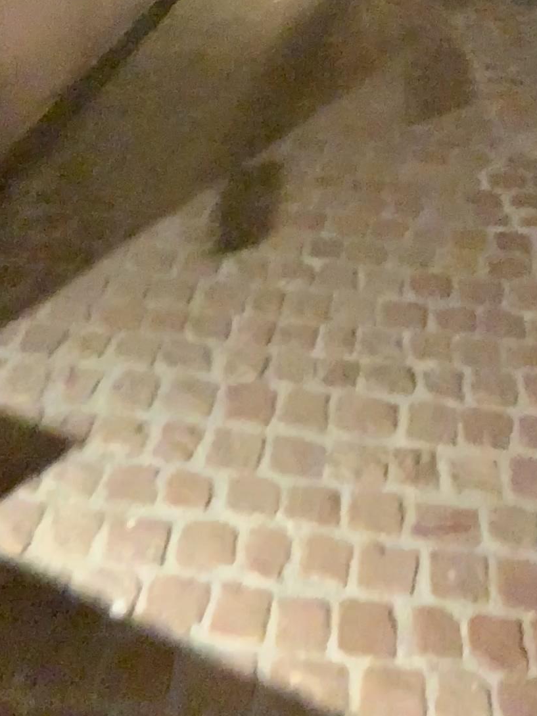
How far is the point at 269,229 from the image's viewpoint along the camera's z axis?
7.81ft

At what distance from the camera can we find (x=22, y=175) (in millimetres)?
2566

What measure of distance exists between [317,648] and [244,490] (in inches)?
12.5

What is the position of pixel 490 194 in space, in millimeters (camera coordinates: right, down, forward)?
(544, -399, 2539)

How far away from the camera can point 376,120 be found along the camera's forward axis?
288cm

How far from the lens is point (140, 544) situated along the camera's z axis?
162 centimetres

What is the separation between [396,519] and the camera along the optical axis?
5.52 feet

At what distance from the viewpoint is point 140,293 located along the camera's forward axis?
7.09 feet

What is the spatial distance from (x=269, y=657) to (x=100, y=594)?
26 cm

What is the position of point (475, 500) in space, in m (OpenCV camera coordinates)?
(0.34, 0.23, 1.72)

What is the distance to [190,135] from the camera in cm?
277

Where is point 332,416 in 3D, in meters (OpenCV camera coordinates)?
(0.11, 0.10, 1.88)

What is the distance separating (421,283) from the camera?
222 cm

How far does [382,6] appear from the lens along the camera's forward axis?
362cm

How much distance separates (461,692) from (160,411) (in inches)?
28.1

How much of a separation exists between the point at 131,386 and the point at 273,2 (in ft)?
7.12
